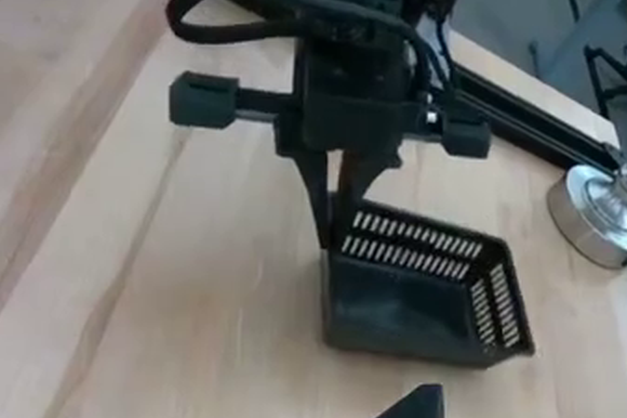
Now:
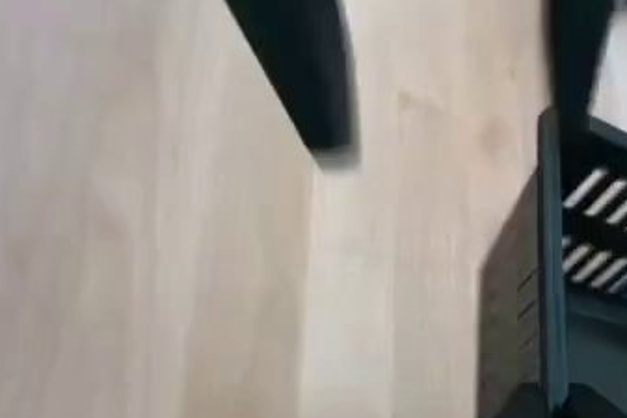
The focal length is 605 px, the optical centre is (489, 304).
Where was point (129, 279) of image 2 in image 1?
out of view
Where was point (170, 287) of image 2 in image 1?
out of view
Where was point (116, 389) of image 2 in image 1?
out of view
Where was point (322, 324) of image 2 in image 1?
out of view
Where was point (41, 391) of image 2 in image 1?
out of view
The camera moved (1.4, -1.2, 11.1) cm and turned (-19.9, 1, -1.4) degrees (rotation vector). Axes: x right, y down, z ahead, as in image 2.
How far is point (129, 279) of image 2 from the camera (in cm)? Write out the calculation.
In image 1: out of view, so can't triangulate
Depth ≈ 24.3 cm
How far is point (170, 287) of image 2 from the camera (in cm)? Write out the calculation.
In image 1: out of view, so can't triangulate
Depth ≈ 25.1 cm
